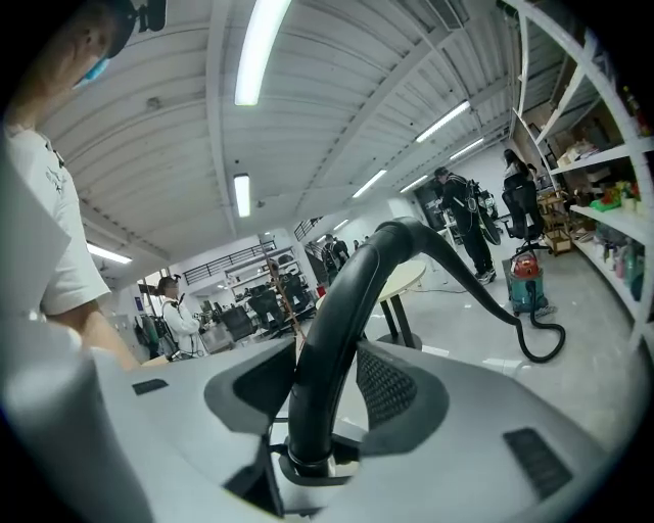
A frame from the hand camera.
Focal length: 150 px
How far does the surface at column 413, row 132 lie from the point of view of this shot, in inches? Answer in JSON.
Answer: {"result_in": 95.1}
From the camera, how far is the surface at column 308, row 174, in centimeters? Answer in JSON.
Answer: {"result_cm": 287.9}
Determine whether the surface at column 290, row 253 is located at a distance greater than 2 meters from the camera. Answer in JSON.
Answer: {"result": true}
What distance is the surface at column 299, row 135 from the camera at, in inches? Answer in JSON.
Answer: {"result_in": 71.8}
